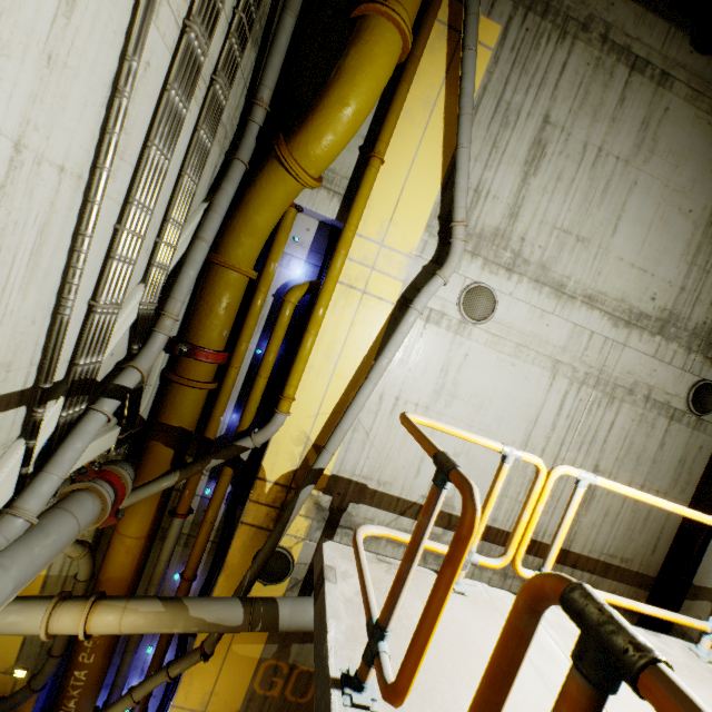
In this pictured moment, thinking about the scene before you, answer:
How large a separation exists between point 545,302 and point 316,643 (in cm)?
705

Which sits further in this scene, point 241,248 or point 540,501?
point 241,248

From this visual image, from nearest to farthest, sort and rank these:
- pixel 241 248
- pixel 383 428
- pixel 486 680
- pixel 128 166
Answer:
pixel 486 680 < pixel 128 166 < pixel 241 248 < pixel 383 428

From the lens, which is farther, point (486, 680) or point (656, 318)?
point (656, 318)

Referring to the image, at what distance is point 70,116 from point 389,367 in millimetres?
5498

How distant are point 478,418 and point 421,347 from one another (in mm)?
1934

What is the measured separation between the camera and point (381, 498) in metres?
7.21

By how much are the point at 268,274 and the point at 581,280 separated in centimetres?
624

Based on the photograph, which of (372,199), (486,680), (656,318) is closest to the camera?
(486,680)

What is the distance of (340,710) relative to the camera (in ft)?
5.77

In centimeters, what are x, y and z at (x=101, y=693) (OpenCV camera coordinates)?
(-526, 699, 737)

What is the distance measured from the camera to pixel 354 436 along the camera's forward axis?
276 inches

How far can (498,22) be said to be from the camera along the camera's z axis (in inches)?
257

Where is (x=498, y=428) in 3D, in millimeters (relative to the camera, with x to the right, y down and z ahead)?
(2960, 1509, 7371)

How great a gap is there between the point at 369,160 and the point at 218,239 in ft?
9.71

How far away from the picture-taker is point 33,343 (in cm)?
322

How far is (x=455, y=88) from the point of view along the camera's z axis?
6.56 metres

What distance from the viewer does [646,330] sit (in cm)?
756

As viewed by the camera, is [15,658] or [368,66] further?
[15,658]

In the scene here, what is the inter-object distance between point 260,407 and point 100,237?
14.0 feet

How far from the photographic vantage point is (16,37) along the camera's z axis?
85.0 inches

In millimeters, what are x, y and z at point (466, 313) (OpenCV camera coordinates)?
(2168, -839, 6973)

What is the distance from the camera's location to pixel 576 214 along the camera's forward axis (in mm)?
7102
